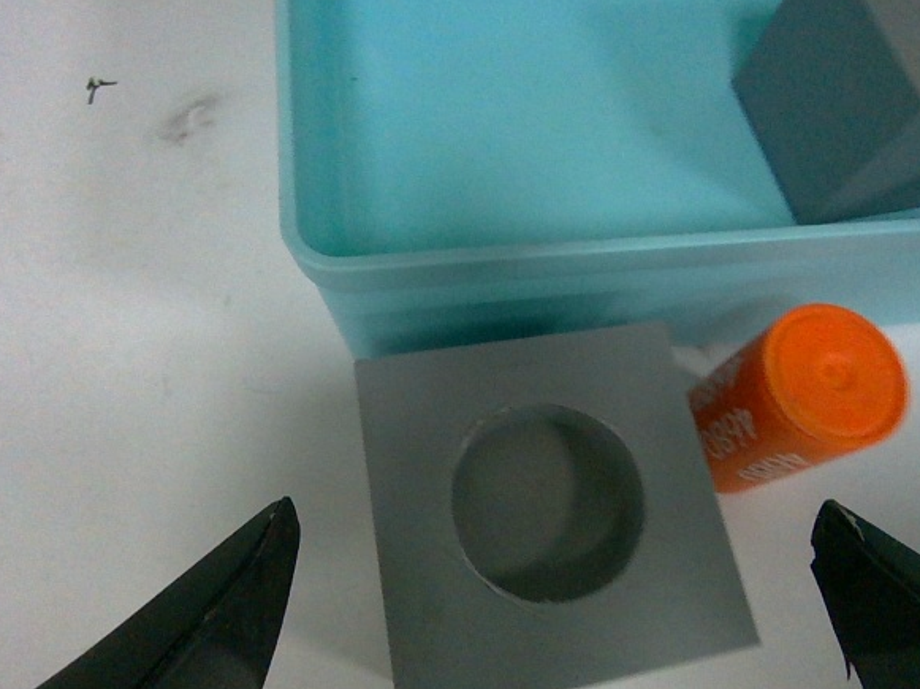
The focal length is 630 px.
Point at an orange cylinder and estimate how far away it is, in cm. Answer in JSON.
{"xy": [814, 388], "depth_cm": 18.0}
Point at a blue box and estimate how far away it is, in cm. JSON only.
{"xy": [512, 159], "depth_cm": 29.1}
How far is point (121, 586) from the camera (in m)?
0.214
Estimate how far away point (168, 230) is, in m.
0.263
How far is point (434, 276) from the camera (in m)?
0.163
